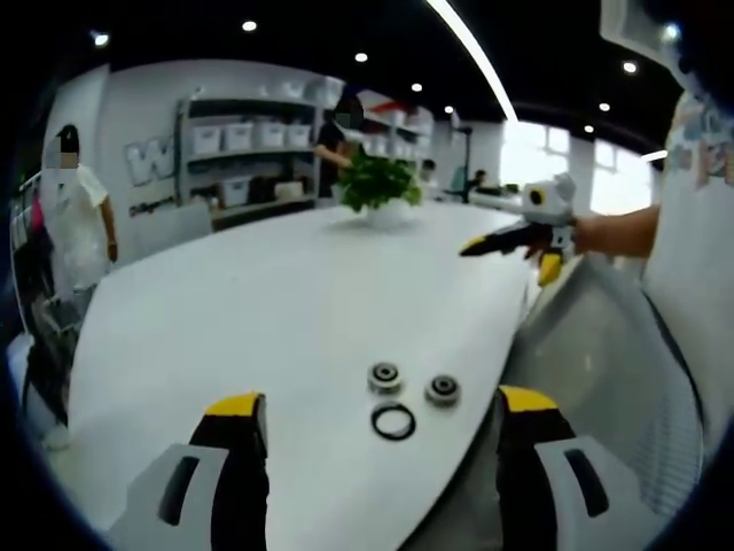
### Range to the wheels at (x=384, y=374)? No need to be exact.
I'd estimate 28 centimetres.

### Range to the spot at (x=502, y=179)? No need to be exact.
I'd estimate 392 centimetres.

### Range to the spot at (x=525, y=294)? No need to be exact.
I'd estimate 51 centimetres.

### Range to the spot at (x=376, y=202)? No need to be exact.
I'd estimate 90 centimetres.

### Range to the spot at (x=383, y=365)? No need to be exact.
I'd estimate 29 centimetres.

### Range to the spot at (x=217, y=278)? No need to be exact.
I'd estimate 54 centimetres.

